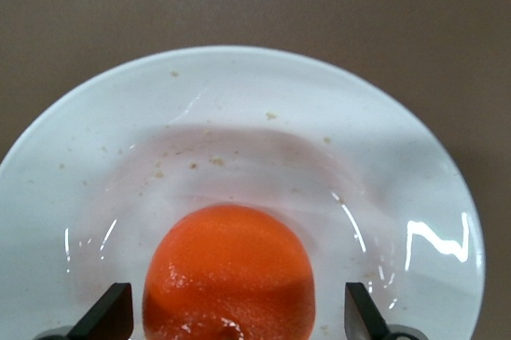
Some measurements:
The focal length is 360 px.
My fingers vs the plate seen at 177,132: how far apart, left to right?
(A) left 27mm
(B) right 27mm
(A) left 27mm
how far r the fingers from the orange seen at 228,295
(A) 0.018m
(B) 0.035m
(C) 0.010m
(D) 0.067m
(B) 0.035m
